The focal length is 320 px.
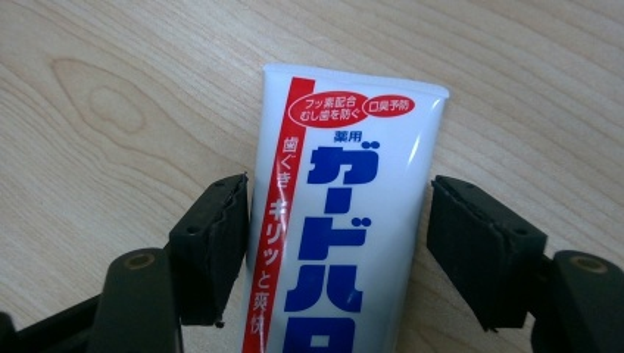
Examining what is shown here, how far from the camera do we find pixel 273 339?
0.082 metres

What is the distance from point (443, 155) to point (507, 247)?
51mm

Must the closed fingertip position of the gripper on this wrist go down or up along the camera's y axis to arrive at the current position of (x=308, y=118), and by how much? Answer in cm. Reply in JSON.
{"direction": "up", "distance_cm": 2.4}

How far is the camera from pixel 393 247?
0.295 ft

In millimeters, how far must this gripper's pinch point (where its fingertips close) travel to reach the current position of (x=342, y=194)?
20

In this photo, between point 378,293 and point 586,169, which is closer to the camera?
point 378,293

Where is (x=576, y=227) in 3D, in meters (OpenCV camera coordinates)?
(0.089, 0.017, 0.107)

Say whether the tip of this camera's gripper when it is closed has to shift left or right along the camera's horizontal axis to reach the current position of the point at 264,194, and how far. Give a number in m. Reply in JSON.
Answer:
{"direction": "left", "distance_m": 0.023}

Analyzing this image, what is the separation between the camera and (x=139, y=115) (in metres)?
0.119

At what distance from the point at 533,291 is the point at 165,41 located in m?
0.137

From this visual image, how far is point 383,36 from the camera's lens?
11.4cm

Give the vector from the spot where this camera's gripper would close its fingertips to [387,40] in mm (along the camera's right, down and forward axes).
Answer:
(18, -55, 2)

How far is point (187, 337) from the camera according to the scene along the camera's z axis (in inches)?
4.47

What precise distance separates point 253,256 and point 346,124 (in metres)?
0.048

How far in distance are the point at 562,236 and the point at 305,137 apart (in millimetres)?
93

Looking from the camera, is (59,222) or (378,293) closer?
(378,293)

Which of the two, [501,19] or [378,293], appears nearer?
[378,293]

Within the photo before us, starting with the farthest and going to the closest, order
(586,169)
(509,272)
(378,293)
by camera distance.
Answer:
(586,169), (378,293), (509,272)

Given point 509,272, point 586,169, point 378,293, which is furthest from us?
point 586,169

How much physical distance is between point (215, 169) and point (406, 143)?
0.067 metres

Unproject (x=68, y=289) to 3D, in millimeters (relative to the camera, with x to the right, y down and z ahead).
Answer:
(-90, 42, 117)

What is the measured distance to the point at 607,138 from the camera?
4.23 inches

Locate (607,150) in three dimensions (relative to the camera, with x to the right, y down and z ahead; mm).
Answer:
(100, -9, 107)

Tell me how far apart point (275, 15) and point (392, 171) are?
7.2cm

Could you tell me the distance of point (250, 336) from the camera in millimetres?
84

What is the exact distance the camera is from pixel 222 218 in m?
0.074

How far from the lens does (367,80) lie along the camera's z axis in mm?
106
